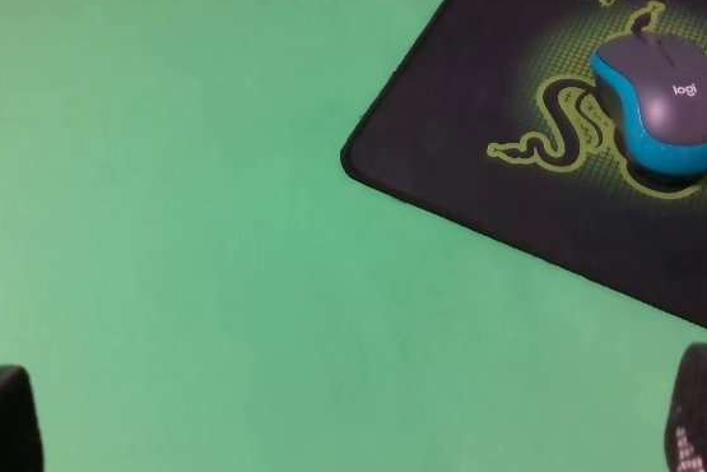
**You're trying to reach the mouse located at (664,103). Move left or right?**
Right

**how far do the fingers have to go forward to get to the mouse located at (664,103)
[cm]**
~27.9 centimetres

